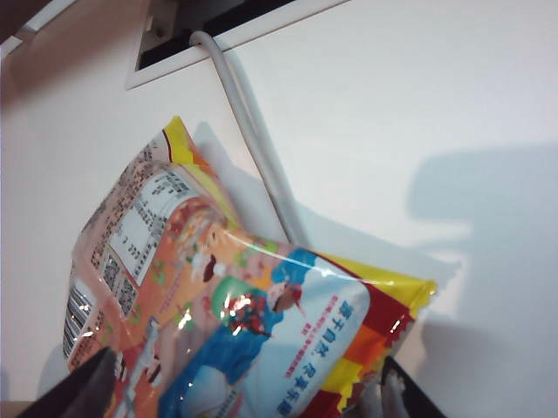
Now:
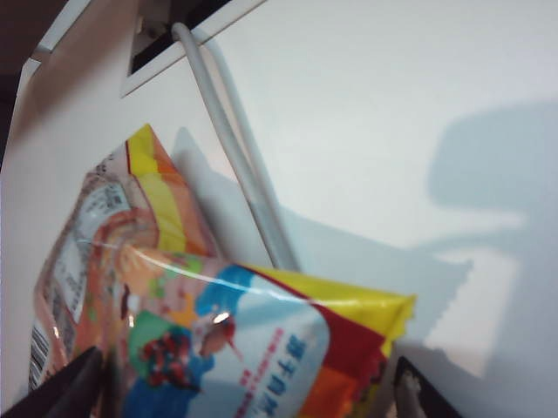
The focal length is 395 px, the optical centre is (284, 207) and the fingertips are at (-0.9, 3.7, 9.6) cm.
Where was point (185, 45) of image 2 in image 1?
[212, 53]
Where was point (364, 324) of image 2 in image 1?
[396, 298]
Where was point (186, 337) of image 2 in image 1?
[263, 297]
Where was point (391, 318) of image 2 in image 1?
[413, 295]
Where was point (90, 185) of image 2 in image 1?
[146, 170]
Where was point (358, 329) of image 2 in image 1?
[392, 301]
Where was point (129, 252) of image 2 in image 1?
[217, 231]
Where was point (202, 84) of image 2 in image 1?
[231, 90]
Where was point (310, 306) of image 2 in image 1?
[360, 283]
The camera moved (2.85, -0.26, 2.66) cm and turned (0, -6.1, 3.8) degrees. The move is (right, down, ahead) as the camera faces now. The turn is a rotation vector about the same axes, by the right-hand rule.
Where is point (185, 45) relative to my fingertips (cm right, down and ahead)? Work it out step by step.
Same point in image 1: (212, 53)
Lens distortion: small
With the camera's turn undone = (212, 53) rotated by (0, 6.1, -3.8) degrees = (245, 59)
Shift in x = 245 - 185 = 60 px
Pixels from centre = 245 - 284 = -39 px
Depth = (focal length * move right - pixels from centre * move ahead) / shift = (395 * 2.85 - (-39) * 2.66) / 60 = (1125.75 - (-103.74)) / 60 = 1229.49 / 60 = 20.5 cm
Right of the camera = (x - centre x) * depth / focal length = (185 - 284) * 20.5 / 395 = -5.1 cm
Down from the camera = (y - centre y) * depth / focal length = (45 - 207) * 20.5 / 395 = -8.4 cm
Offset = (right, down, depth) - fingertips = (-5.1, -8.4, 20.5) - (-0.9, 3.7, 9.6) = (-4.2, -12.1, 10.9) cm
Between the fingers? no
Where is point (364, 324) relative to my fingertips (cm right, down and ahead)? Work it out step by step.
Same point in image 1: (396, 298)
Lens distortion: small
With the camera's turn undone = (396, 298) rotated by (0, 6.1, -3.8) degrees = (449, 292)
Shift in x = 449 - 364 = 85 px
Pixels from centre = 449 - 284 = 165 px
Depth = (focal length * move right - pixels from centre * move ahead) / shift = (395 * 2.85 - 165 * 2.66) / 85 = (1125.75 - 438.9) / 85 = 686.85 / 85 = 8.1 cm
Right of the camera = (x - centre x) * depth / focal length = (364 - 284) * 8.1 / 395 = 1.6 cm
Down from the camera = (y - centre y) * depth / focal length = (324 - 207) * 8.1 / 395 = 2.4 cm
Offset = (right, down, depth) - fingertips = (1.6, 2.4, 8.1) - (-0.9, 3.7, 9.6) = (2.5, -1.3, -1.5) cm
Between the fingers? no
